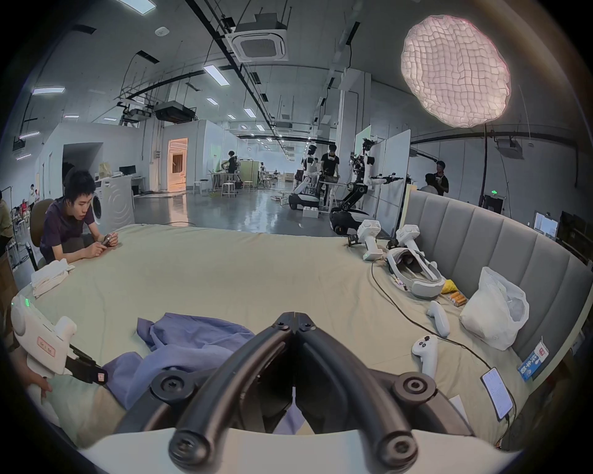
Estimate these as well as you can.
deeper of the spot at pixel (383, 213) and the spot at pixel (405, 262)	spot at pixel (383, 213)
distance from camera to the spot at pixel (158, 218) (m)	2.69
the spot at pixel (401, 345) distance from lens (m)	0.32
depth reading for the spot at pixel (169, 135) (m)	5.08
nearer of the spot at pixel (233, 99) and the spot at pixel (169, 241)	spot at pixel (169, 241)
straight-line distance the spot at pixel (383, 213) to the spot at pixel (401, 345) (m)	3.00
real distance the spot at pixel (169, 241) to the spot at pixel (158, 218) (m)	2.85
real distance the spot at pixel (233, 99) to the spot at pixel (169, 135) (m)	2.98
